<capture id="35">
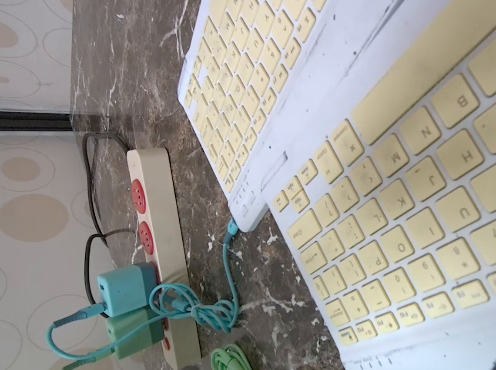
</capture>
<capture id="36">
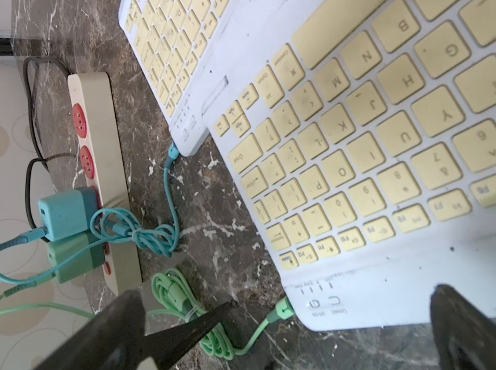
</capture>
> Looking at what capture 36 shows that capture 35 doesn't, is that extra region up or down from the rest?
down
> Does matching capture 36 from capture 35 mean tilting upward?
no
